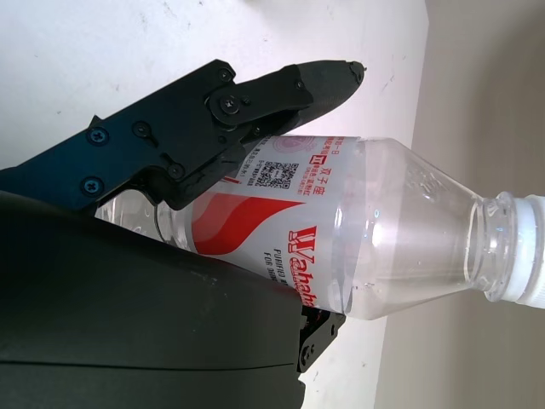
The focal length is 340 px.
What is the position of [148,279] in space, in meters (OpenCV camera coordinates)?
(-0.023, 0.013, 0.059)

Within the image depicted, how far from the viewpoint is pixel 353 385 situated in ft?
1.62

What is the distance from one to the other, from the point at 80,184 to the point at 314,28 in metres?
0.34

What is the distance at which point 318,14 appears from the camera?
35.2cm

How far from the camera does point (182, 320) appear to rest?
63mm

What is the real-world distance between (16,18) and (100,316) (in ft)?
0.50

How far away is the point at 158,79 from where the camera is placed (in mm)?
196

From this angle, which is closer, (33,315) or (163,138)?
(33,315)

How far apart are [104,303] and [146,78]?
0.552 ft

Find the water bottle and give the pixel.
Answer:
(358, 239)

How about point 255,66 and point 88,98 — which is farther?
point 255,66

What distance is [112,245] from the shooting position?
56mm

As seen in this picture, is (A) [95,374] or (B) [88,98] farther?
(B) [88,98]

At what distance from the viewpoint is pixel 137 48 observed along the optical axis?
0.601 ft

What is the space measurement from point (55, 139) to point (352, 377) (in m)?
0.48

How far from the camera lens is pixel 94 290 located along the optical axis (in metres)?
0.05

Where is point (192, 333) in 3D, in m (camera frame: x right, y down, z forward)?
(-0.017, 0.025, 0.065)

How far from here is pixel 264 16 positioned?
27.5 cm
